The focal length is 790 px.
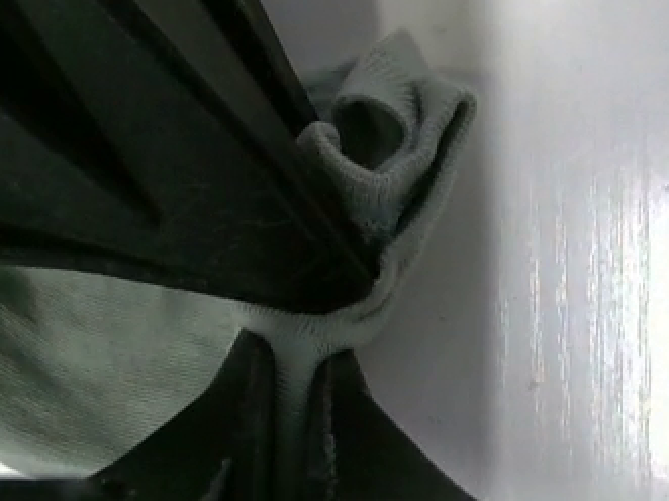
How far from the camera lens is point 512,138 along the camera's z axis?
14.2 cm

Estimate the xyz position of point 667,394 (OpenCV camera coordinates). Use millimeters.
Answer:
(61, 26, 143)

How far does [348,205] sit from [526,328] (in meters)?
0.044

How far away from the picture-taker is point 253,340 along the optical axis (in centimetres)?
13.2

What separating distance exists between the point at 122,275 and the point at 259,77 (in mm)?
40

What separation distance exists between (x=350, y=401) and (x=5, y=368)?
0.094 metres

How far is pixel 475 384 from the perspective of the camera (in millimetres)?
150

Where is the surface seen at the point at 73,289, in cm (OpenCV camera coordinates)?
(-5.3, 0.8, 16.1)

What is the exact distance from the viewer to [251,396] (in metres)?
0.104

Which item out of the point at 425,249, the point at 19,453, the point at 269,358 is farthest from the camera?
the point at 19,453

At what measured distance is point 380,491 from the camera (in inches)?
3.00

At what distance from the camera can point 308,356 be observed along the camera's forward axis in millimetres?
124

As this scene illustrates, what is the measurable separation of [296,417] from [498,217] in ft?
0.202

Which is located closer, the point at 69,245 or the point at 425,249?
the point at 69,245

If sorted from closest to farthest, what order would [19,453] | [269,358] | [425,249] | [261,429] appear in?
[261,429], [269,358], [425,249], [19,453]

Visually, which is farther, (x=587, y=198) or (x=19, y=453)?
(x=19, y=453)

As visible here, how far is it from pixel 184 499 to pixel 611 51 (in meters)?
0.106

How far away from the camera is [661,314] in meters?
0.141

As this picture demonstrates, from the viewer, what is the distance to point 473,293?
14.8 cm

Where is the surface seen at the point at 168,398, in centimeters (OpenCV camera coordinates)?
(-3.3, 3.0, 15.8)

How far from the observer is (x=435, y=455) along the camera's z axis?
0.154m

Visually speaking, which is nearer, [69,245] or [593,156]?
[69,245]

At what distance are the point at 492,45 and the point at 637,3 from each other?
0.082ft
